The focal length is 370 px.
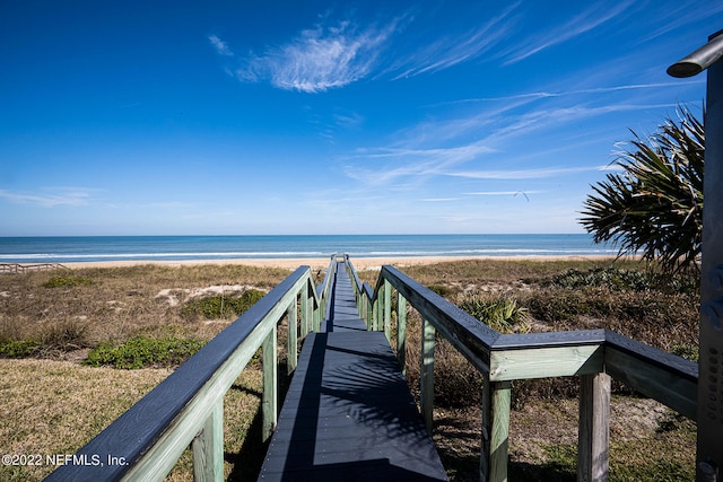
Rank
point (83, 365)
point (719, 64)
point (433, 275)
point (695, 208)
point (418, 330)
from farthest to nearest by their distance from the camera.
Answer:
1. point (433, 275)
2. point (418, 330)
3. point (83, 365)
4. point (695, 208)
5. point (719, 64)

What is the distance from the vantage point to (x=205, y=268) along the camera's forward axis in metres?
25.7

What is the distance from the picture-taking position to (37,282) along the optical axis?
17516 mm

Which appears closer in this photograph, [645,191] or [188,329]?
[645,191]

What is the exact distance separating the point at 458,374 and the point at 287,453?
2928 millimetres

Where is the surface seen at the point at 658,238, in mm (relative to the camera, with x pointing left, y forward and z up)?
(-3205, 3977, 24)

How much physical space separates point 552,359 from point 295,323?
9.32 ft

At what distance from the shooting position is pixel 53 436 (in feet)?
12.5

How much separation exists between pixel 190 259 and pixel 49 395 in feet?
139

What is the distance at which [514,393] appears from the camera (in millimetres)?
4582

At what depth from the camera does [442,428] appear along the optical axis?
4.16 metres

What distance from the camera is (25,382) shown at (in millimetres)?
5004

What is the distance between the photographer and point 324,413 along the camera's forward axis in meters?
2.94

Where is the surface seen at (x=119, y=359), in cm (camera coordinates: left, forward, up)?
(398, 604, -195)

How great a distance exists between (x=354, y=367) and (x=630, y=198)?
3704 millimetres

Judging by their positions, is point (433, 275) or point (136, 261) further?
point (136, 261)

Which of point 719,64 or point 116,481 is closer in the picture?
point 116,481

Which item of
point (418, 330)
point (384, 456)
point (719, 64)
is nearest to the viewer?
point (719, 64)

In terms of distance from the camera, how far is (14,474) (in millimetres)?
3180

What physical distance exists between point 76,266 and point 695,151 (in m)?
37.0

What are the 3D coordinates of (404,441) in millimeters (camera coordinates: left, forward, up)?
(-301, 2545, -1391)

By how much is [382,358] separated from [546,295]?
306 inches

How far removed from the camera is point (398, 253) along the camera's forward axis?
52.7m
